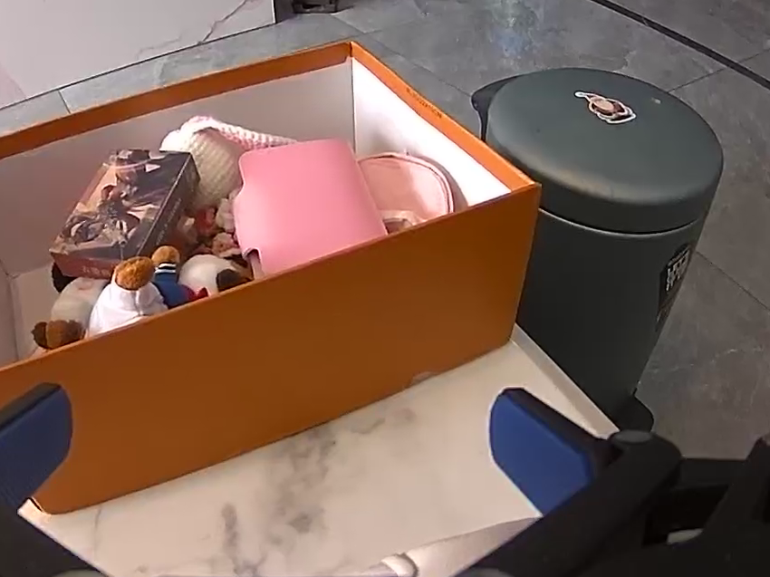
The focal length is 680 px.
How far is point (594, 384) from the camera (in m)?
0.70
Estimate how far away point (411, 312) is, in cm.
34.6
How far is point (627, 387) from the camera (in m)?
0.72
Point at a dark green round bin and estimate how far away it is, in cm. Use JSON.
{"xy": [624, 163], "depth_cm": 55.3}
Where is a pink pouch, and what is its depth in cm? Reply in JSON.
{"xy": [303, 204], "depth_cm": 38.3}
